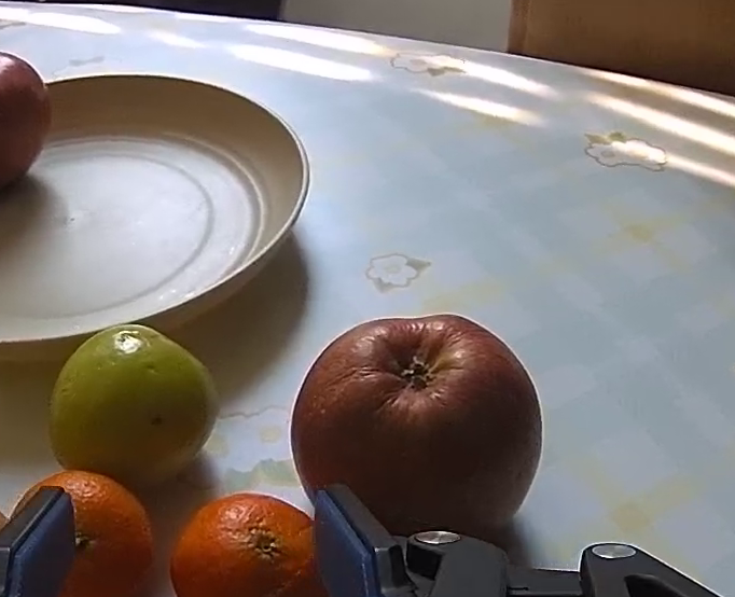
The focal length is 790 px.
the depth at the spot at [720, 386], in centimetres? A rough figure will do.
27cm
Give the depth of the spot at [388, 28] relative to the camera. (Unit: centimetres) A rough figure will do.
117cm
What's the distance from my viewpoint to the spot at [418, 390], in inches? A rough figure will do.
8in
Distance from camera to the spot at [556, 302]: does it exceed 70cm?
nope
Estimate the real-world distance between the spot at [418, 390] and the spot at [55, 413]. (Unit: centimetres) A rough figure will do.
10cm
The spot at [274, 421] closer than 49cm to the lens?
yep
